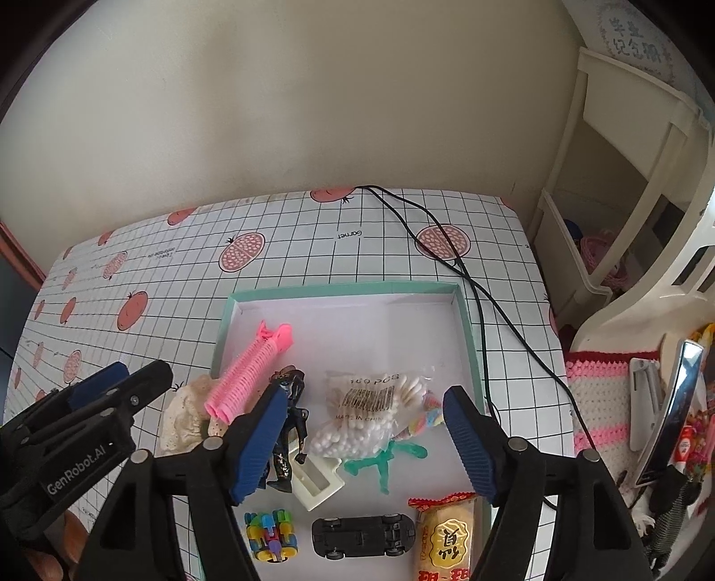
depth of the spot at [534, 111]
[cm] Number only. 26
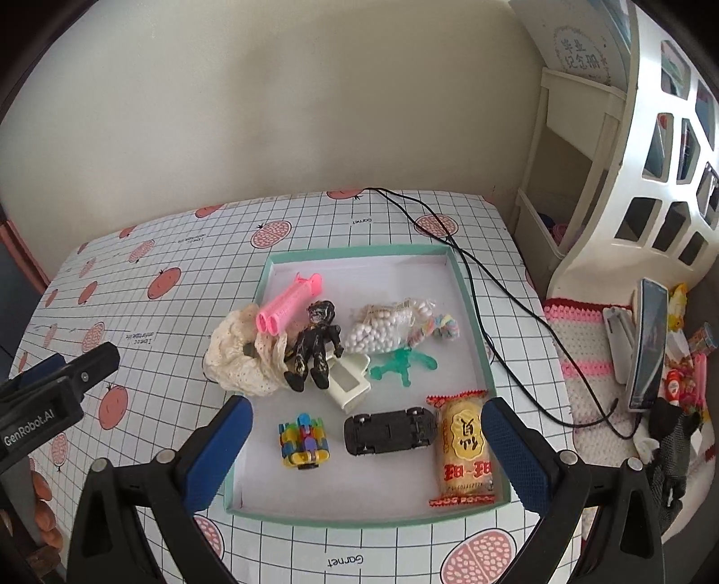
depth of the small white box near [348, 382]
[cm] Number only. 23
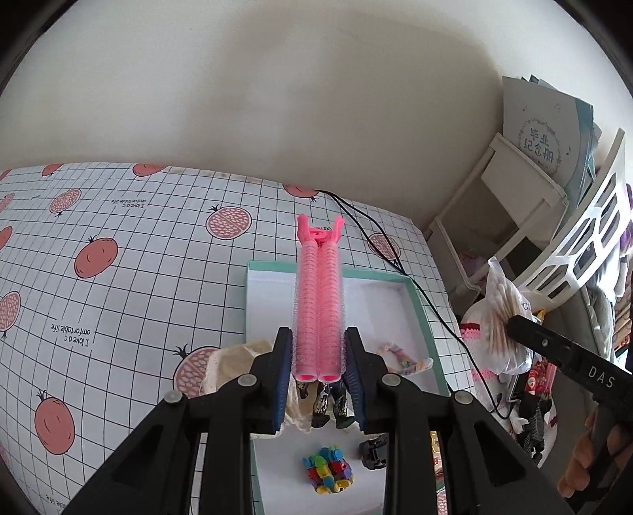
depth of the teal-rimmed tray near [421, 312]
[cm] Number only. 31
